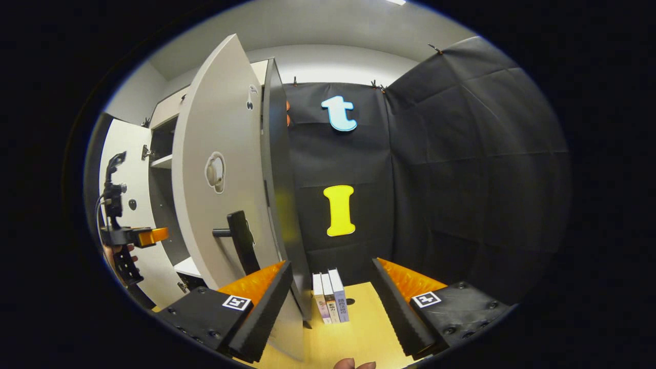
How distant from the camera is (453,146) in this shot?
0.547 meters

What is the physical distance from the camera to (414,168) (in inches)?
31.93

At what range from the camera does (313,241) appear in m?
0.928

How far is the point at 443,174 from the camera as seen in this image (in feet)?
2.077

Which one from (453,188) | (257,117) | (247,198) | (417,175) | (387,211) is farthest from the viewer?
(387,211)

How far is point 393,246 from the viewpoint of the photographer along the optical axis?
0.999 meters

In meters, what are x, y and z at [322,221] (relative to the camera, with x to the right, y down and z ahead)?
(-0.036, 0.218, 0.935)

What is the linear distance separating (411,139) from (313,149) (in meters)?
0.568

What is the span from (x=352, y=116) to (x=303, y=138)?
0.354 meters

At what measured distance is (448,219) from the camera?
609mm

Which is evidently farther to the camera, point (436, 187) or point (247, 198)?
point (436, 187)

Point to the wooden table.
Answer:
(359, 338)

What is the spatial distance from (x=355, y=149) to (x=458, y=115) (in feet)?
2.059

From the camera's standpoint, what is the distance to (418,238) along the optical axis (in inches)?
31.49

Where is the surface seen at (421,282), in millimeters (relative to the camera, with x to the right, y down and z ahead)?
(62, 72, 81)

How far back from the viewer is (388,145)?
97.8cm

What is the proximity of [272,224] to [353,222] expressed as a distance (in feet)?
2.243

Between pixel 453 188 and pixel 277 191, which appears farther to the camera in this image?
pixel 453 188
